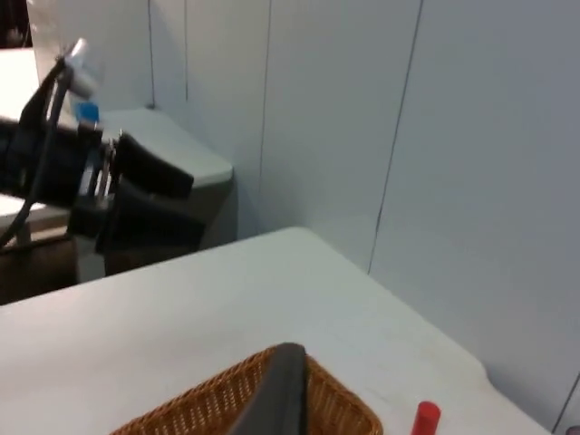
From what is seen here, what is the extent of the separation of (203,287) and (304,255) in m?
0.236

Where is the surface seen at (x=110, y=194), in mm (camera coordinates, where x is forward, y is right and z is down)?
(402, -130, -28)

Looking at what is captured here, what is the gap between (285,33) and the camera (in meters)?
1.149

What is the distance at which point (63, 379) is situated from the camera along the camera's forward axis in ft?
2.528

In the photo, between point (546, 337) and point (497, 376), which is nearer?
point (546, 337)

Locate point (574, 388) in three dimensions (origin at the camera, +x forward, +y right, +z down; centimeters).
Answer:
(77.2, 39.5, 21.5)

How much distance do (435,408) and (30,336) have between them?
593mm

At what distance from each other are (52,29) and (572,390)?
5.152 ft

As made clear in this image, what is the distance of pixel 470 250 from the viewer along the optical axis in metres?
0.866

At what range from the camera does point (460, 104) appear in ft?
2.704

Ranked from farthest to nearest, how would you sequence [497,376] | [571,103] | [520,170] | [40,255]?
1. [40,255]
2. [497,376]
3. [520,170]
4. [571,103]

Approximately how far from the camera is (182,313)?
920 mm

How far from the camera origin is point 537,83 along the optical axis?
2.362 ft

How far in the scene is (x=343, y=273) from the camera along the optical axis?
1.079 metres

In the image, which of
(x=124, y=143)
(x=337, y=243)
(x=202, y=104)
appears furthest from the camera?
(x=202, y=104)

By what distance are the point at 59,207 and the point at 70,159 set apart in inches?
1.44

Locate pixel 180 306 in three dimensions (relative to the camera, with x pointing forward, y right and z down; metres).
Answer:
(0.934, -0.183, 0.124)

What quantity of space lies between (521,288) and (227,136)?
0.906 m

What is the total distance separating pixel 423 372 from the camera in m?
0.855

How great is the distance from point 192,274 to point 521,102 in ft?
2.023

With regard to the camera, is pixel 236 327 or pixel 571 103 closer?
pixel 571 103

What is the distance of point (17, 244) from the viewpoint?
8.050 feet

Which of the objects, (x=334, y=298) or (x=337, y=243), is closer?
(x=334, y=298)
